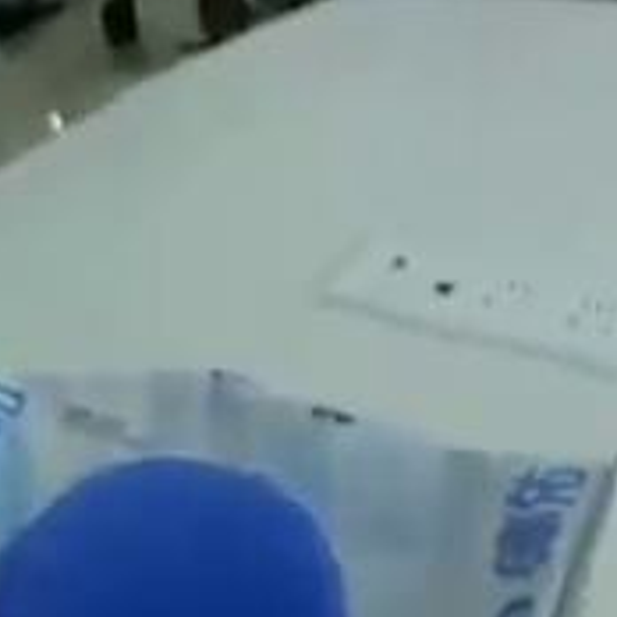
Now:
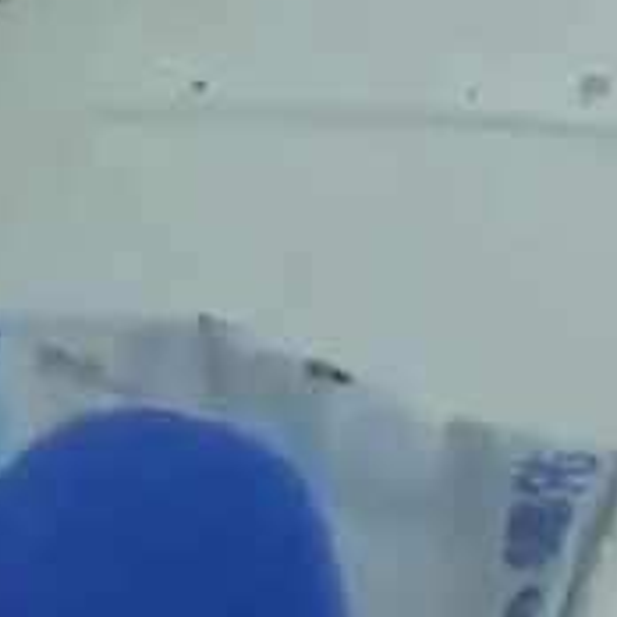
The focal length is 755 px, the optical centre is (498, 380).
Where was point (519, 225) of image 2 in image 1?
out of view
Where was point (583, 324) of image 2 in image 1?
out of view
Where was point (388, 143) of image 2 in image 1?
out of view
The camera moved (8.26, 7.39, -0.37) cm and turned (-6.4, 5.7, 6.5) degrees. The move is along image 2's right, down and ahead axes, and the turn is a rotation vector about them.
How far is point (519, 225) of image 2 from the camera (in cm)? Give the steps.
In image 1: out of view, so can't triangulate
Estimated depth ≈ 24.0 cm
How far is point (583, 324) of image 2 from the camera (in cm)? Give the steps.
In image 1: out of view, so can't triangulate
Estimated depth ≈ 20.6 cm
